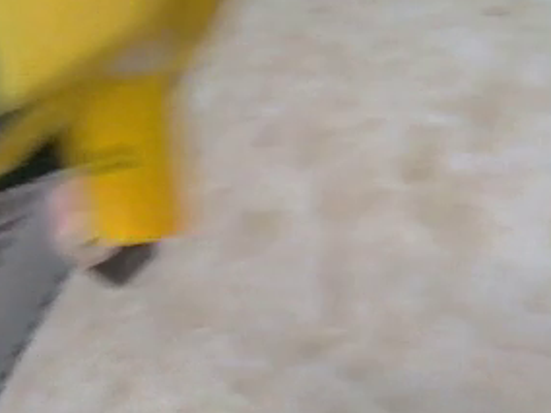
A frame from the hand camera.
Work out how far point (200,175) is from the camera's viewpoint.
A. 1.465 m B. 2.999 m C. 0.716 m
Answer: C
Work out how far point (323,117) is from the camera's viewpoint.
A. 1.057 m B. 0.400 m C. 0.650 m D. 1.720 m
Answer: C
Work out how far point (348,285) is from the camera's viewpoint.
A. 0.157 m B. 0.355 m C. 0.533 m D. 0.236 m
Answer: C
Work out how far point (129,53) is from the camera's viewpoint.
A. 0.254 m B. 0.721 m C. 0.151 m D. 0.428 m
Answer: C
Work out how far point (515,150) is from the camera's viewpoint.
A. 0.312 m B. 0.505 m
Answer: B
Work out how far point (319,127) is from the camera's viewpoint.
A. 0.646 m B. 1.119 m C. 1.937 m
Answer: A
